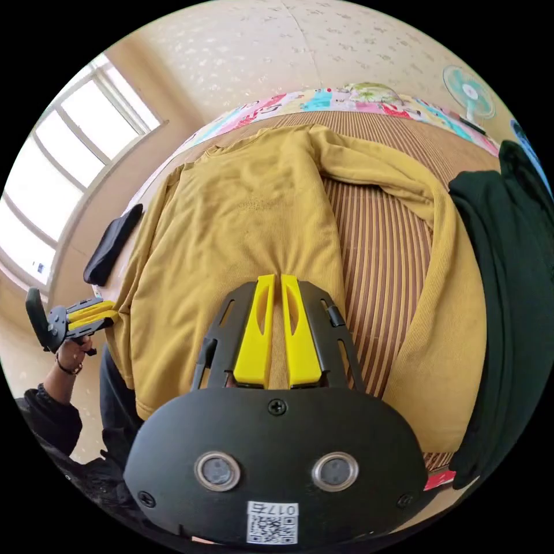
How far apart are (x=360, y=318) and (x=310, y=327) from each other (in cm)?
7.4

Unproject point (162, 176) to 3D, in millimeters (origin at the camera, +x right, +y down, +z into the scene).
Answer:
(-558, -517, 566)

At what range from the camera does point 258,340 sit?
0.07 metres

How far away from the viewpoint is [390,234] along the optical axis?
14.5 cm

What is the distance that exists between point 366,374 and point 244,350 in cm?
10.5

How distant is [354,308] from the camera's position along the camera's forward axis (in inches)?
5.19

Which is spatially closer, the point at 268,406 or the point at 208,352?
the point at 268,406

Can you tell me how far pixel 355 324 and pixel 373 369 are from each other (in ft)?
0.14

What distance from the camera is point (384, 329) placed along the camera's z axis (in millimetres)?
116

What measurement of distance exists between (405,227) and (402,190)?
55 millimetres

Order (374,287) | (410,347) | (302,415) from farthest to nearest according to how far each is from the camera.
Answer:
1. (374,287)
2. (410,347)
3. (302,415)

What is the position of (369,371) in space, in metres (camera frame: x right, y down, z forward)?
(0.076, 0.073, 0.106)

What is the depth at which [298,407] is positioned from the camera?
0.141 feet

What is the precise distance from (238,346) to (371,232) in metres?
0.17

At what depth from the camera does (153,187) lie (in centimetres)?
55.2

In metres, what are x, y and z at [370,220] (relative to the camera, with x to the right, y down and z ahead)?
(0.109, -0.071, 0.159)

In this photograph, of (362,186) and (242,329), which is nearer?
(242,329)

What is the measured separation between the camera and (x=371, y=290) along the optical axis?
5.23 inches

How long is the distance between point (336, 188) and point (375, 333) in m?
0.19

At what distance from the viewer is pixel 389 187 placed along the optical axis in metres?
0.16

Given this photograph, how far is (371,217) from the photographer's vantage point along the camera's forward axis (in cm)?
16.0

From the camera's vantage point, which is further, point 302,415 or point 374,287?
point 374,287

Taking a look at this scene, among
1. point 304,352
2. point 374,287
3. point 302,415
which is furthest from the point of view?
point 374,287
